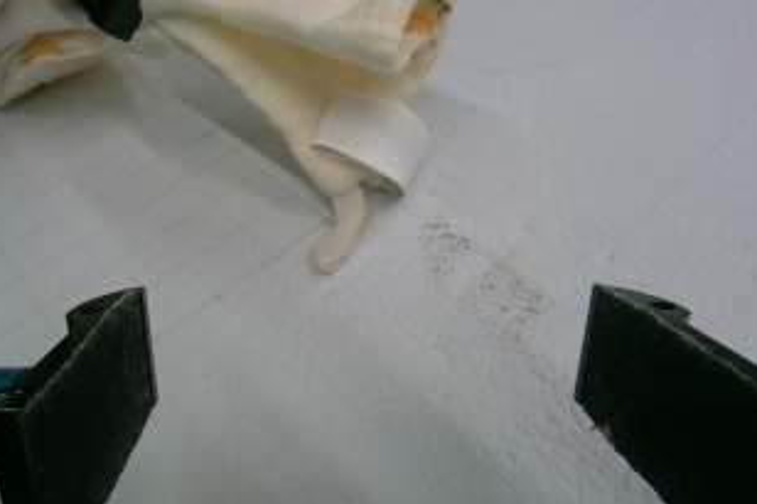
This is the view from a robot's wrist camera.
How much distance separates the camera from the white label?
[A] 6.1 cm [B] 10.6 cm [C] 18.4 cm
[C] 18.4 cm
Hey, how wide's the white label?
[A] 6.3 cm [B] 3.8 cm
[B] 3.8 cm
